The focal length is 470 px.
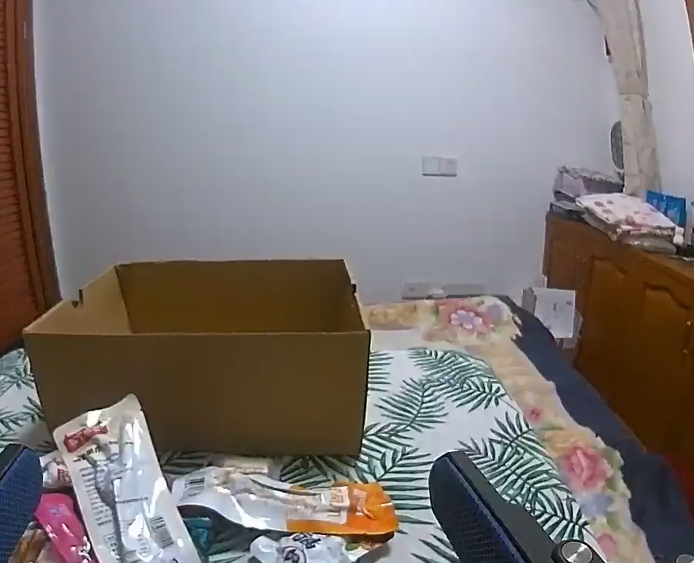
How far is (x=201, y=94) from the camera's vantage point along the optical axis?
199.8cm

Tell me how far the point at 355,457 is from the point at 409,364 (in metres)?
0.207

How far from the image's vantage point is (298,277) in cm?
59.0

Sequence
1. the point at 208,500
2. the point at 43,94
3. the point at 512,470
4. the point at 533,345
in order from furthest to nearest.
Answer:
the point at 43,94
the point at 533,345
the point at 512,470
the point at 208,500

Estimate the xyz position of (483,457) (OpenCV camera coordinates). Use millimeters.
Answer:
(135, 160, 405)

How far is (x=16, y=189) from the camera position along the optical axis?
1.072 meters

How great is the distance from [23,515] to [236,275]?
0.511 metres

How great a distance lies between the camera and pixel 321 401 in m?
0.383

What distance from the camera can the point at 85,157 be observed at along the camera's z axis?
79.86 inches

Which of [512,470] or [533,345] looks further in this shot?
[533,345]

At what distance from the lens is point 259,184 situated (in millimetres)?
2149

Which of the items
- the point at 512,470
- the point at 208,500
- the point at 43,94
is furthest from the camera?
the point at 43,94

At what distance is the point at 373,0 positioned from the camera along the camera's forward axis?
6.348 feet

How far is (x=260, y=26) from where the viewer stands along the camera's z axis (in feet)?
6.339

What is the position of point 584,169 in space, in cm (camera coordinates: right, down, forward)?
(126.1, -58.1, 215.0)

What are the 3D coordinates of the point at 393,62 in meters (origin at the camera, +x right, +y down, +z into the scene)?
(0.266, -1.028, 2.030)

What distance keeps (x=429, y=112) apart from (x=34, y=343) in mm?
2082

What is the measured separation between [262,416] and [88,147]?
2180 mm

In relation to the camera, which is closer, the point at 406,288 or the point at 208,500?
the point at 208,500

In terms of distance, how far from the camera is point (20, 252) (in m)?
1.098

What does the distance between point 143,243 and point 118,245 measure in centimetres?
14.3

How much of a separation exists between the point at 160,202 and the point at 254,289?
1.780 metres

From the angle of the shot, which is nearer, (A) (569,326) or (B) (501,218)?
(A) (569,326)
